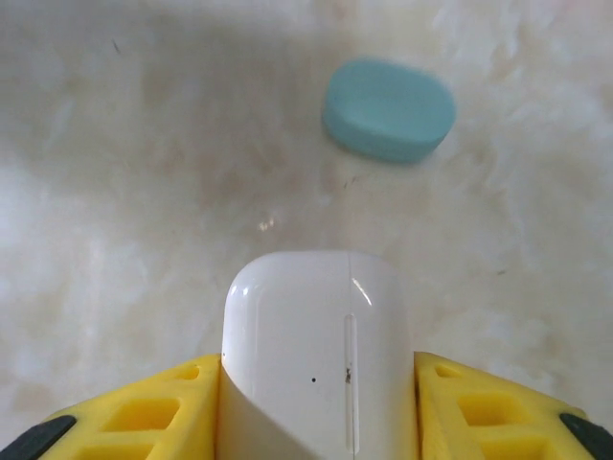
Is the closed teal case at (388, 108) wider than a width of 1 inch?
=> yes
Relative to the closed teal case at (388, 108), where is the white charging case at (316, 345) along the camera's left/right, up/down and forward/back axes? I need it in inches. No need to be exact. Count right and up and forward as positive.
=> (-1, -3, -3)
